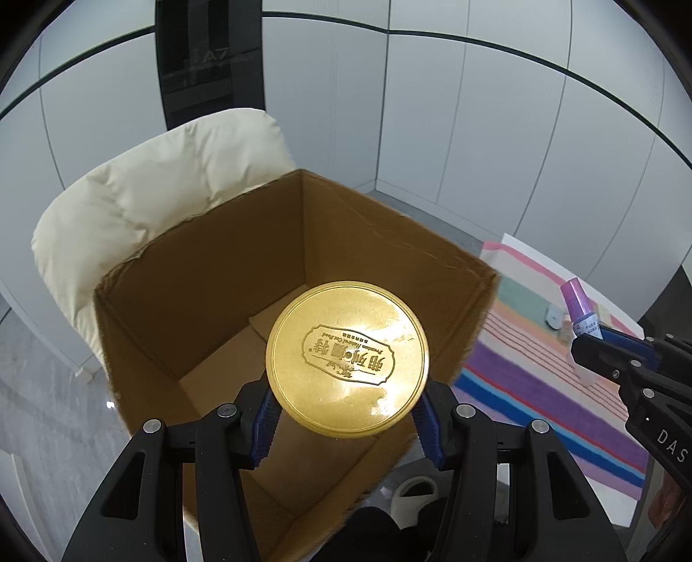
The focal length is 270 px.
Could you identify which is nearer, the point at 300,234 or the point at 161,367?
the point at 161,367

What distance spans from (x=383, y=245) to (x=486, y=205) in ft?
3.777

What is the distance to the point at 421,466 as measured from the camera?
60.1 centimetres

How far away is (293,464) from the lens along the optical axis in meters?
0.272

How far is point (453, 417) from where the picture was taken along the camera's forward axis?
7.3 centimetres

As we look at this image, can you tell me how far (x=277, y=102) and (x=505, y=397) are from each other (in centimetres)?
109.7

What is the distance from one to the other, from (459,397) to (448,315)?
0.381 feet

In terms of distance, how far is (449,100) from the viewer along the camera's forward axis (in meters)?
0.940

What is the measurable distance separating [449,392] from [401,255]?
0.219 m

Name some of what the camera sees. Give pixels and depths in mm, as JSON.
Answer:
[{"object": "can", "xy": [346, 359], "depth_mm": 85}]

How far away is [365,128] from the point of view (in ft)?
3.978

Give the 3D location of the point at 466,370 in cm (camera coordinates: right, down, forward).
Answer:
(16.9, 10.8, 32.8)

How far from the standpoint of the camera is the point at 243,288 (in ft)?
1.158

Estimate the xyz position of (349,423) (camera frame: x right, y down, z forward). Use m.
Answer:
(0.002, 0.041, 0.076)

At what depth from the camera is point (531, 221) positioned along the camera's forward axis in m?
1.011

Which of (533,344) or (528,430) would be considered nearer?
(528,430)

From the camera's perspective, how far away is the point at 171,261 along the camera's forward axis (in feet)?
0.773

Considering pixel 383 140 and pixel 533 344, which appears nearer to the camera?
pixel 533 344
